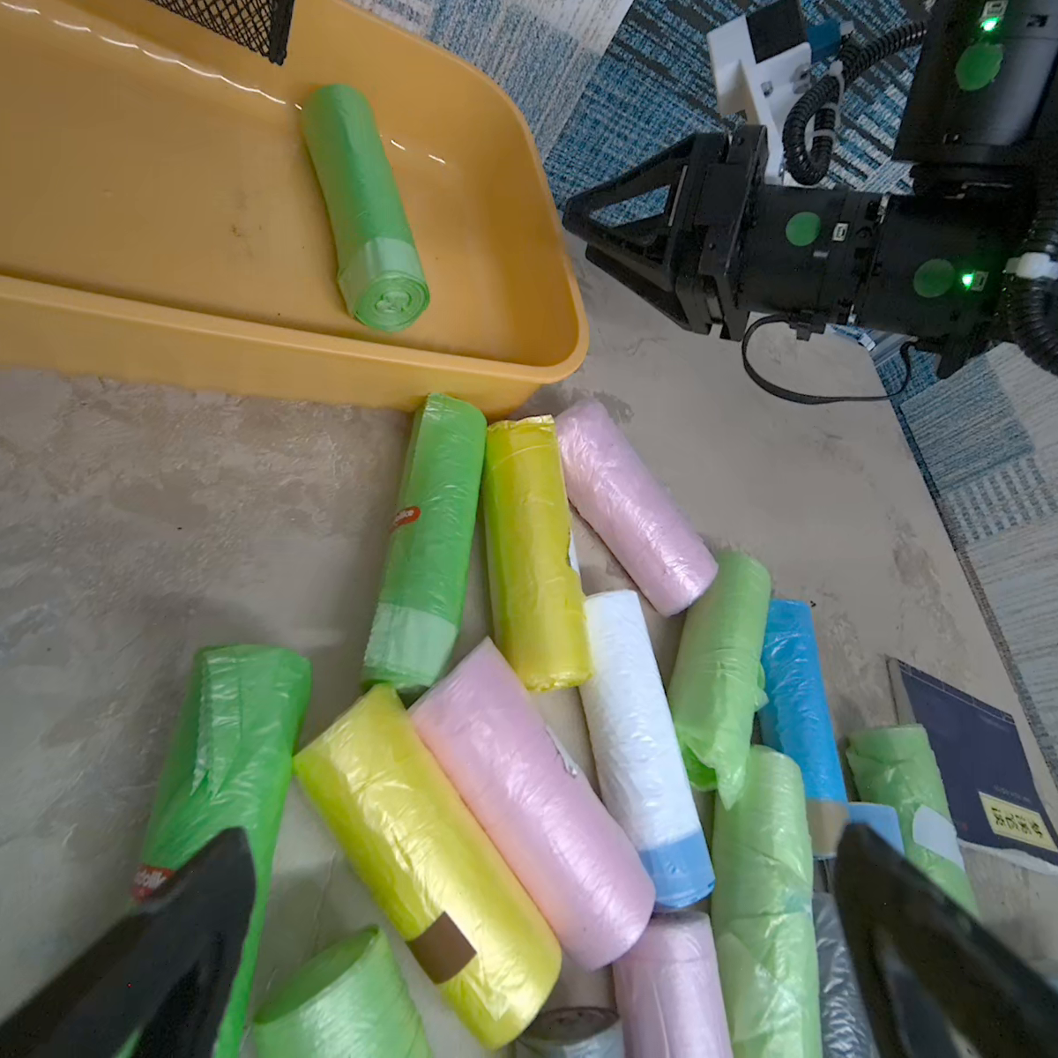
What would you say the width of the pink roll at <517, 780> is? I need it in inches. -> Something like 1.8 in.
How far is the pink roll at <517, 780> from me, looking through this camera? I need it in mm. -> About 248 mm.
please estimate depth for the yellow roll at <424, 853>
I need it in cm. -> About 22.0 cm from the camera.
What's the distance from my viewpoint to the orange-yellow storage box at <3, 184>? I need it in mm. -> Estimated at 275 mm.
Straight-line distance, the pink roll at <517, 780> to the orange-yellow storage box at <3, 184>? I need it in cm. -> Around 34.7 cm, point to point.
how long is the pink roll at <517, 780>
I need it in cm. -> Roughly 13.2 cm at its longest.
